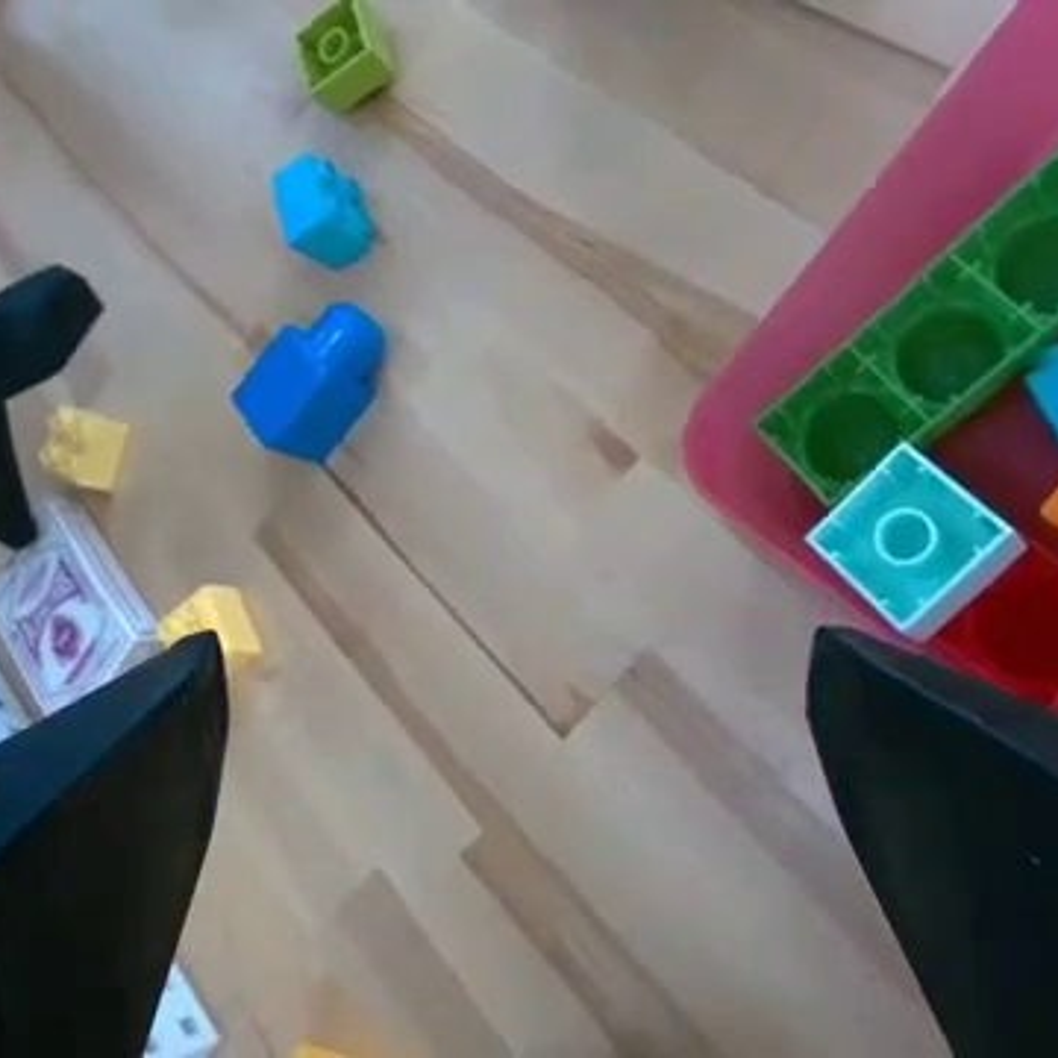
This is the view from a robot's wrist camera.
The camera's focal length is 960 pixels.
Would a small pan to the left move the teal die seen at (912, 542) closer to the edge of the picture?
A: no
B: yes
B: yes
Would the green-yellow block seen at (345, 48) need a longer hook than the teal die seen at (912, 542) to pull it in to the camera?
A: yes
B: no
A: yes
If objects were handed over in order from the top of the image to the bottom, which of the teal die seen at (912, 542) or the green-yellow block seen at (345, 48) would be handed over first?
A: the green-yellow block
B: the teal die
A: the green-yellow block
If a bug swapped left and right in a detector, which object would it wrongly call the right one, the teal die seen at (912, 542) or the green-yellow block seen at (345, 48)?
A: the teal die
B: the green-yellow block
B: the green-yellow block
